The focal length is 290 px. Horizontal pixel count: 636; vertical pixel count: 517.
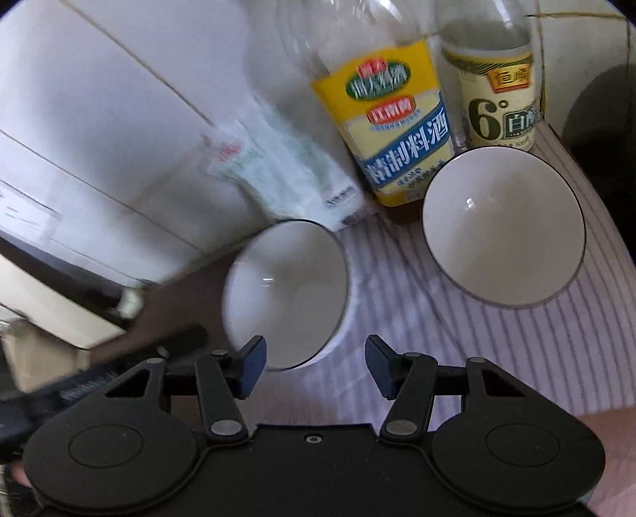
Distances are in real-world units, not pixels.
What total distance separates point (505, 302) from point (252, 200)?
26.2 cm

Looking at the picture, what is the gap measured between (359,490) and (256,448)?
22mm

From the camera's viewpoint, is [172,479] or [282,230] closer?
[172,479]

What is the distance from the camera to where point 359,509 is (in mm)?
36

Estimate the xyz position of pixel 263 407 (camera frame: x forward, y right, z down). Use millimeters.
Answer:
(264, -48, 129)

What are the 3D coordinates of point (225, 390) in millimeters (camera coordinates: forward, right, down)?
(72, -23, 31)

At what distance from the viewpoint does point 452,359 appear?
0.202 meters

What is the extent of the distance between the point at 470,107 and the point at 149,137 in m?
0.265

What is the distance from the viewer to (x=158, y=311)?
0.410m

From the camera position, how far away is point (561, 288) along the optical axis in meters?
0.132

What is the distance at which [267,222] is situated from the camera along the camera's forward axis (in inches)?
13.65

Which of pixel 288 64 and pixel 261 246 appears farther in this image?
pixel 261 246

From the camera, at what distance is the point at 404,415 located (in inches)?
2.40

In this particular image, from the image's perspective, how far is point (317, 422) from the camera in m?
0.234

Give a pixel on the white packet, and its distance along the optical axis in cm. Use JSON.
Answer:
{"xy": [278, 171], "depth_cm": 23.7}

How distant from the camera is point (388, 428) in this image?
0.056 metres

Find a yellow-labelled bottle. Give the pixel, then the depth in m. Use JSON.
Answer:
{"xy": [391, 131], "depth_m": 0.168}

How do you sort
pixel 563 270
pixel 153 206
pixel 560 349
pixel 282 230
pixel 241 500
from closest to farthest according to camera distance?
1. pixel 241 500
2. pixel 563 270
3. pixel 560 349
4. pixel 282 230
5. pixel 153 206

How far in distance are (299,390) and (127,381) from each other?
0.201 meters
